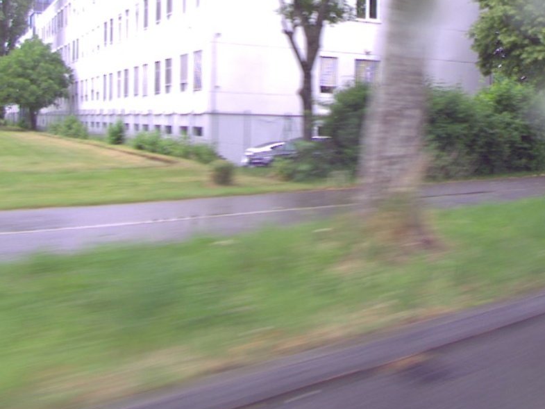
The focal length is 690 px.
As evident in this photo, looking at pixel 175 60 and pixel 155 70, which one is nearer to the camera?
pixel 175 60

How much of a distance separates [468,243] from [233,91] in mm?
25227

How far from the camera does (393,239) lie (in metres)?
7.42

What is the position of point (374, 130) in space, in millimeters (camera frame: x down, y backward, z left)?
(-823, -7840, -1180)

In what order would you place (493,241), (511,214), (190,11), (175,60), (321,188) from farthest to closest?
(175,60)
(190,11)
(321,188)
(511,214)
(493,241)

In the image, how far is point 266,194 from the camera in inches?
544

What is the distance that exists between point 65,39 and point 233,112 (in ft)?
143

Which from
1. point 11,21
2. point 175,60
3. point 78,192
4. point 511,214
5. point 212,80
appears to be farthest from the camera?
point 11,21

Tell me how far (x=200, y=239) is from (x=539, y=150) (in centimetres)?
1788

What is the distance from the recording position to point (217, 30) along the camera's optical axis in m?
31.6

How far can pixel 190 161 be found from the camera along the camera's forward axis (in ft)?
67.7

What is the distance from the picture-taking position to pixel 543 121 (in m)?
23.0

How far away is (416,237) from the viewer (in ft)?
25.4

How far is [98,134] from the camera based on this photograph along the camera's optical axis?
3767 cm

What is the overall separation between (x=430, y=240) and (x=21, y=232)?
17.2ft

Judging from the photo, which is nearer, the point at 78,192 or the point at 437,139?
the point at 78,192

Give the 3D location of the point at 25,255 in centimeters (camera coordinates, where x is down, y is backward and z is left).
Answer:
(49, -725, 250)

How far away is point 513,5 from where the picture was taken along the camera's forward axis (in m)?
30.1

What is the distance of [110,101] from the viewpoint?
51.8 m

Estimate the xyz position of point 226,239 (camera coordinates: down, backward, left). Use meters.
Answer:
(0.38, -8.09, 0.51)

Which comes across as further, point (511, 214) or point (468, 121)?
point (468, 121)

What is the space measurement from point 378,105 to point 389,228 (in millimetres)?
1373

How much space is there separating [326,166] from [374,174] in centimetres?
910
